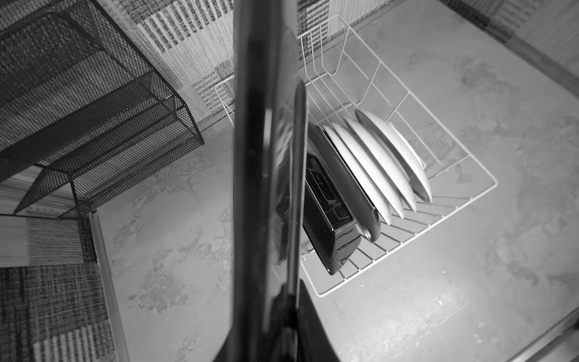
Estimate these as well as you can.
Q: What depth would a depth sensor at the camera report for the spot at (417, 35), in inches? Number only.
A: 21.9
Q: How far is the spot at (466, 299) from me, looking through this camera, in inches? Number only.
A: 14.5
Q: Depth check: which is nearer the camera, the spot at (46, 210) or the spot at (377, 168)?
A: spot at (377, 168)
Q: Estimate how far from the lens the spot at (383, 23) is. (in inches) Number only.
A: 23.2
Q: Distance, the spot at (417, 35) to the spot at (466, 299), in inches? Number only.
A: 23.7
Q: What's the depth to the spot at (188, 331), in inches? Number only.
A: 16.6
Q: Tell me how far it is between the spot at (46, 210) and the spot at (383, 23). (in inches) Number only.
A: 38.6
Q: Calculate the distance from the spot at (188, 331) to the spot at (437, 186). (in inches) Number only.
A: 23.6
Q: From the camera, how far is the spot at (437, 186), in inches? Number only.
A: 17.1
